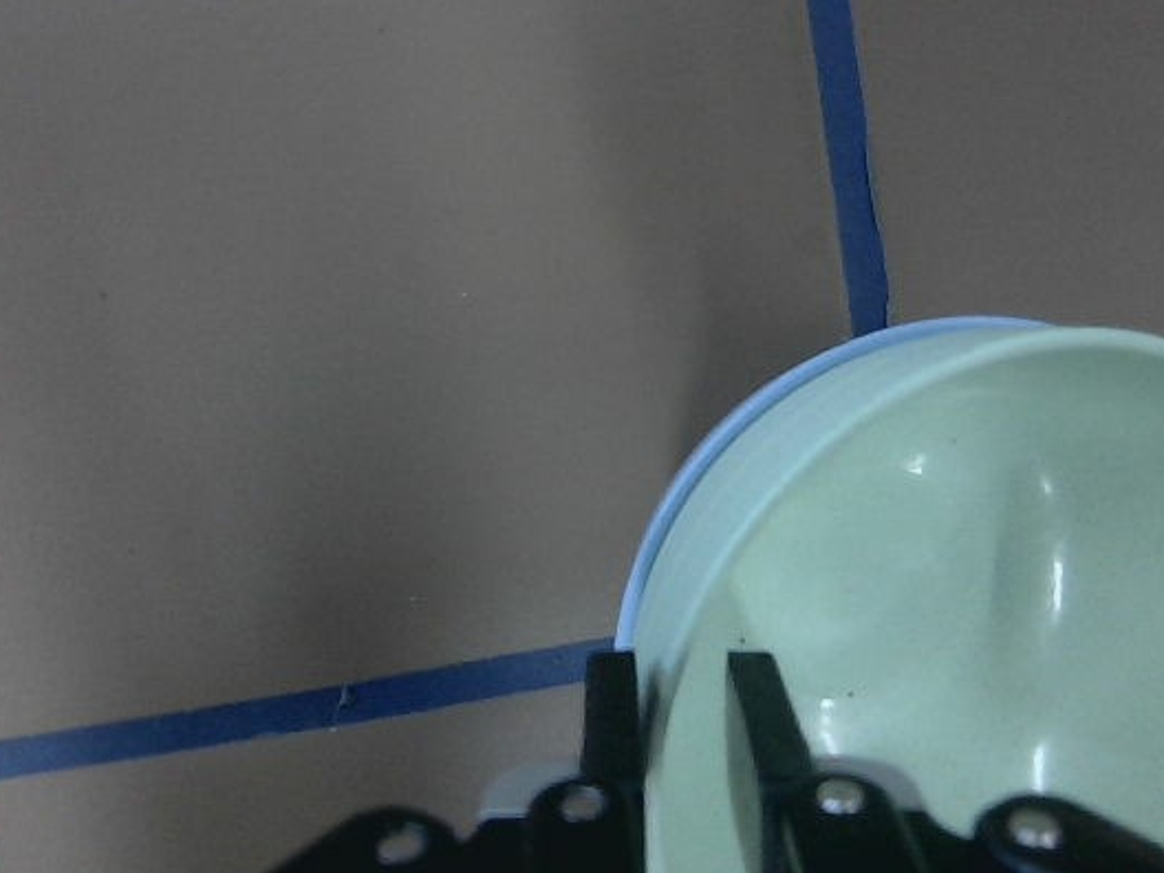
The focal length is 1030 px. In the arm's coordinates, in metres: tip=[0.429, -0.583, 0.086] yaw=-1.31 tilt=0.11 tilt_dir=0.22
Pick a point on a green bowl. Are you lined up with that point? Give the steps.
Green bowl: pixel (1012, 550)
Spot straight below the gripper: (684, 715)
Error right in the image: about 0.075 m
Error up in the image: about 0.013 m
Image right, in the arm's axes = (cos(yaw), sin(yaw)) = (cos(-1.31), sin(-1.31)) = (0.258, -0.966)
Image up, in the arm's axes = (-sin(yaw), cos(yaw)) = (0.966, 0.258)
Move = error right * image right + error up * image up = 0.075 * (0.258, -0.966) + 0.013 * (0.966, 0.258) = (0.032, -0.069) m
New position = tip + move = (0.429, -0.583) + (0.032, -0.069) = (0.461, -0.652) m
Length of the move = sqrt(0.032^2 + (-0.069)^2) = 0.076 m
Lined up (within 0.02 m)? 0.076 >= 0.02, so no
